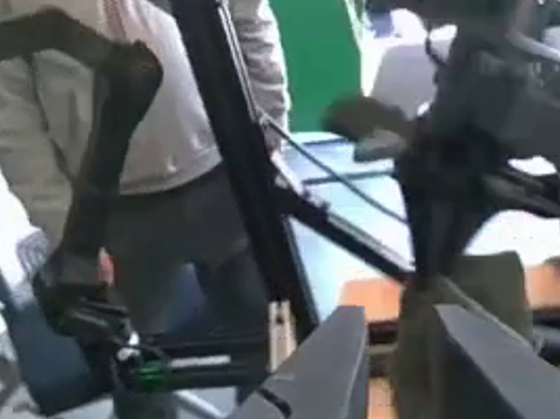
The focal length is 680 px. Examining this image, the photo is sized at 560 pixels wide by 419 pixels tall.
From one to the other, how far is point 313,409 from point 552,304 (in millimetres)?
713

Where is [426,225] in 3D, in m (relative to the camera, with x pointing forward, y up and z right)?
(0.415, -0.010, 0.092)

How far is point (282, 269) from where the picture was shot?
67.2 centimetres

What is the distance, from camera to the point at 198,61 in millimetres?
576

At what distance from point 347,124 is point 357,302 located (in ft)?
1.401

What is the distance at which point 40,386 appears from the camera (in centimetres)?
168.9

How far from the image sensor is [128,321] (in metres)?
0.818

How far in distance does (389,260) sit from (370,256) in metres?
0.018

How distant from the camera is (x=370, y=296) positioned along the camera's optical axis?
78.8 centimetres

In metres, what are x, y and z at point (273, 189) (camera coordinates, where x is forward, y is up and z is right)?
(0.627, 0.018, -0.004)

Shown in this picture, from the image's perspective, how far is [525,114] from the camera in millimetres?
366

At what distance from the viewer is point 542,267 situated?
782 mm

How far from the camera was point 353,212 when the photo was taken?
64.3 centimetres

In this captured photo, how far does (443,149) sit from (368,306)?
0.395 meters

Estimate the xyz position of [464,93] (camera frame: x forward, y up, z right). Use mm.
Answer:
(395, 69, 110)

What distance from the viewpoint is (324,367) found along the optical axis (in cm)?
7.9
